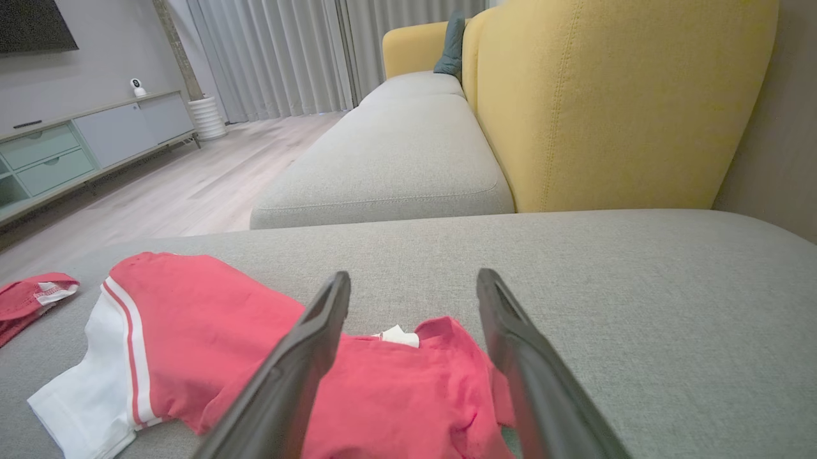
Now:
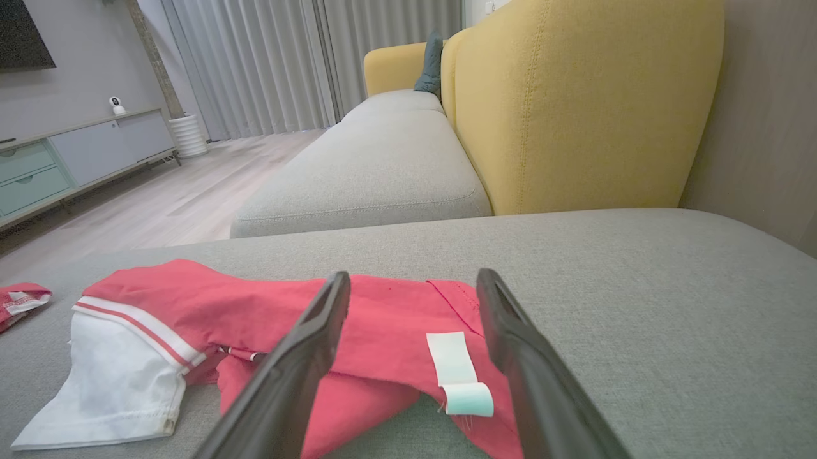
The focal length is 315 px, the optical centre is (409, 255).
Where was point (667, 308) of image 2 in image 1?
[703, 325]
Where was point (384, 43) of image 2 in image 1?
[404, 21]
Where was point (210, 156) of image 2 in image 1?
[229, 138]
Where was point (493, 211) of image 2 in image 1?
[515, 206]
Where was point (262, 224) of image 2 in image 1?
[281, 214]
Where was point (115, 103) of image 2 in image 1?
[136, 85]
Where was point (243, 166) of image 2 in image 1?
[261, 150]
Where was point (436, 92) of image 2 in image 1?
[457, 74]
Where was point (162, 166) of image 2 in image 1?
[182, 148]
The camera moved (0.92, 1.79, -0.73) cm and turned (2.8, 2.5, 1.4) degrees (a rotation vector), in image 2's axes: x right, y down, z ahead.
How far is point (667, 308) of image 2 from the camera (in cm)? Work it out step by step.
Match in image 1: (703, 325)
Lens distortion: too large to triangulate
Depth by eye ~ 25.4 cm
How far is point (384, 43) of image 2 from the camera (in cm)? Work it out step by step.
Match in image 1: (404, 21)
Lens distortion: small
Without the rotation = (404, 21) rotated by (-2.8, -2.5, -1.4) degrees = (385, 44)
Shift in x = 385 - 384 = 1 px, too small to triangulate
Depth by eye ~ 320.2 cm
